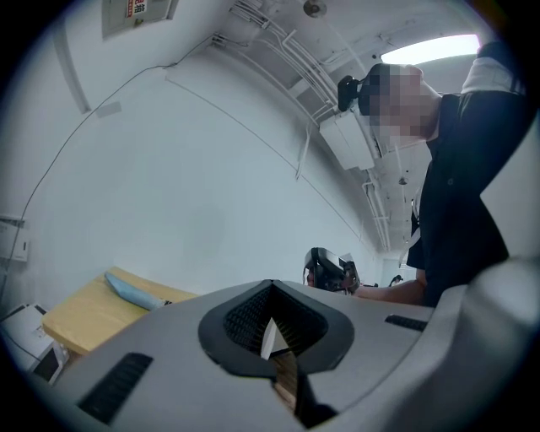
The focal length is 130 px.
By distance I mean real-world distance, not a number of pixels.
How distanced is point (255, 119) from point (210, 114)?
1.501 ft

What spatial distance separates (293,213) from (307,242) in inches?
16.06

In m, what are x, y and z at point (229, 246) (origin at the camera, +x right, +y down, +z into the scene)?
(-0.298, 0.221, 0.892)

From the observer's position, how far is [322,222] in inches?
66.37

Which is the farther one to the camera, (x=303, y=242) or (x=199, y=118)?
(x=303, y=242)

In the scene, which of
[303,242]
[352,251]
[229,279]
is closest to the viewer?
[229,279]

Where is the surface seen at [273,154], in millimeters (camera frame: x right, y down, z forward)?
(38, -627, 1215)

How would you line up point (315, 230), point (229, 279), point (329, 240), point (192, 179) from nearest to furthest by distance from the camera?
point (192, 179)
point (229, 279)
point (315, 230)
point (329, 240)

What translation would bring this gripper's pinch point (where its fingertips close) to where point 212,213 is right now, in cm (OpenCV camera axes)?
(-40.6, -7.2, 72.3)

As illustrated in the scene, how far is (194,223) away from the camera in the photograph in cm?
75.8

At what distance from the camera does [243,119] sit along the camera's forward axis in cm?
101.7

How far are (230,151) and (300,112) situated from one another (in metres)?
1.340

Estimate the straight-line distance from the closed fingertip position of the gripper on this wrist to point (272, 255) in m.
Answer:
1.055

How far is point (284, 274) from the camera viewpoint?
1.203 meters

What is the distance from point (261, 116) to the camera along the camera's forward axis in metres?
1.154

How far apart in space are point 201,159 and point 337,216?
2052 mm

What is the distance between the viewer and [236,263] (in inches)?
36.09

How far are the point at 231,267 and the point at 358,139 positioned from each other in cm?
214.5

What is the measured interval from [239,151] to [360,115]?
1644 millimetres

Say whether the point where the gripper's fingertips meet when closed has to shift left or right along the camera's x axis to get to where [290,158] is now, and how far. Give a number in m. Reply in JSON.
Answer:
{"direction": "right", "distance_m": 0.228}

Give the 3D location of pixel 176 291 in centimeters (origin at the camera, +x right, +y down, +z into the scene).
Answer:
(-58.5, 47.2, 62.7)

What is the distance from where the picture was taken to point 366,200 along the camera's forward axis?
297.5 cm

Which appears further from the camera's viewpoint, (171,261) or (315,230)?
(315,230)

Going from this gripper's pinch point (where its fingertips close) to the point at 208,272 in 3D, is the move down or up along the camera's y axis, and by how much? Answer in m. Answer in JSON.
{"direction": "down", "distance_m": 0.329}

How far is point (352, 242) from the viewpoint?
8.043 feet

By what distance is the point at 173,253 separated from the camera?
2.176 ft

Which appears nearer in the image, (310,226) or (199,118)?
(199,118)
